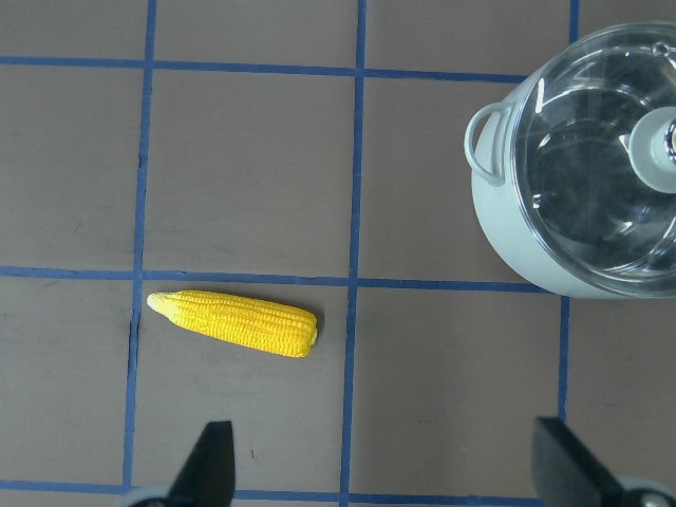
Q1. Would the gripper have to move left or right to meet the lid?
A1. My answer: right.

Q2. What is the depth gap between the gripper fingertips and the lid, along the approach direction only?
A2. It's 35.4 centimetres.

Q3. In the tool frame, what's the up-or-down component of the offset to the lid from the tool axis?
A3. Offset is 11.2 centimetres up.

